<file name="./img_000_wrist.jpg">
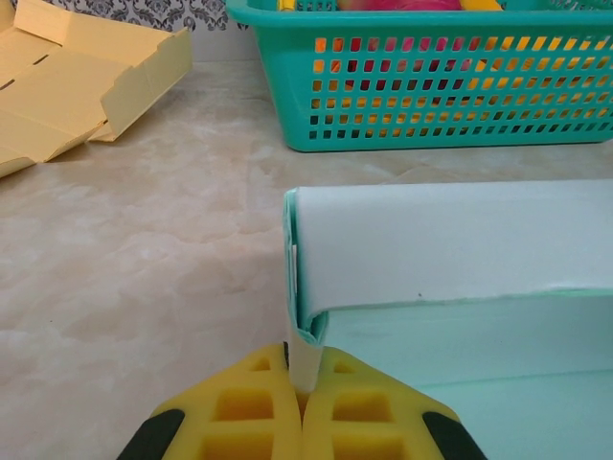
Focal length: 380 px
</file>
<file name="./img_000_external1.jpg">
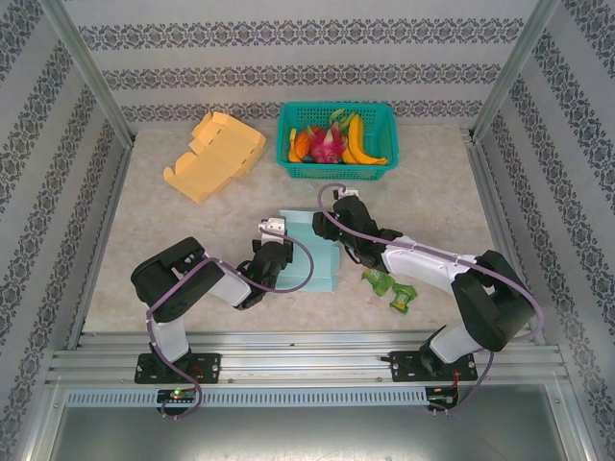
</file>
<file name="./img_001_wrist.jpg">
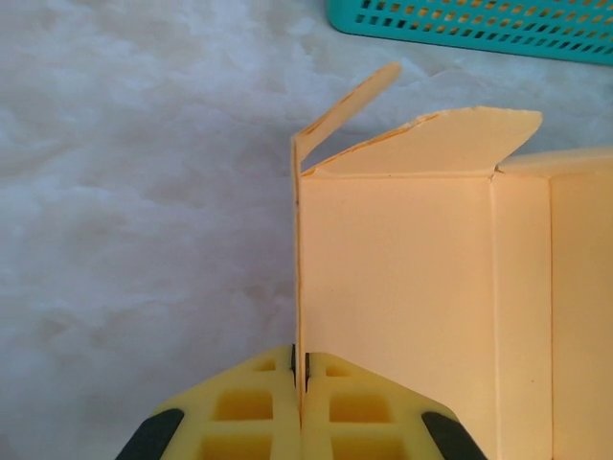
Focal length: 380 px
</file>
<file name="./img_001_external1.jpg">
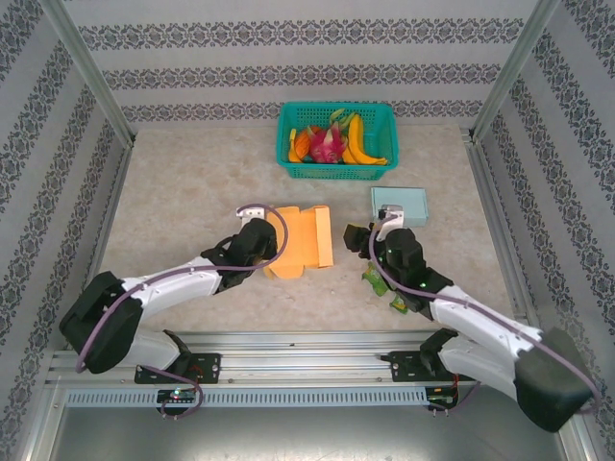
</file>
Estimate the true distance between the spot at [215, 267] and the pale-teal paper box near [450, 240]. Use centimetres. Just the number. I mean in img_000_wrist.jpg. 15.1
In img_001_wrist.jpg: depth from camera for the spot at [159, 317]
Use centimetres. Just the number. 18.5
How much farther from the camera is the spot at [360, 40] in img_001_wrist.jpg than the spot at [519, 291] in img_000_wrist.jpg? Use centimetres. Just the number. 22.3
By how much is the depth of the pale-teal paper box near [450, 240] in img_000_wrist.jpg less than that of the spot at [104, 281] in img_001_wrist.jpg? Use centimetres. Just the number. 11.0
